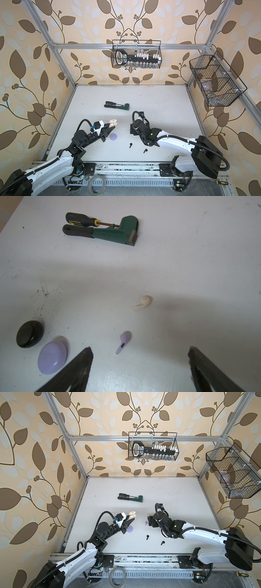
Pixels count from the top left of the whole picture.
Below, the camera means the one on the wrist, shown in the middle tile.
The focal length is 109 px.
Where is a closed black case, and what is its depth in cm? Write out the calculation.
Location: (30, 334)
Edge pixels: (20, 326), (38, 342)
Size in the image = √((38 − 20)² + (342 − 326)²) = 24 px
Real size ≈ 4.7 cm
Distance from the camera = focal length × real size ÷ size in the image = 109 × 4.7 ÷ 24 = 21.3 cm
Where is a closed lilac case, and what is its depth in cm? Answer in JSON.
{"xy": [51, 357], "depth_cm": 18.8}
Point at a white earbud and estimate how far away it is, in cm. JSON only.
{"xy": [144, 301], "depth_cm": 20.3}
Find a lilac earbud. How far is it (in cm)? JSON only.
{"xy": [123, 343], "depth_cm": 18.3}
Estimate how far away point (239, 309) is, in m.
0.169
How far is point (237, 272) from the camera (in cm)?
18.7
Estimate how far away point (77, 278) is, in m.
0.256
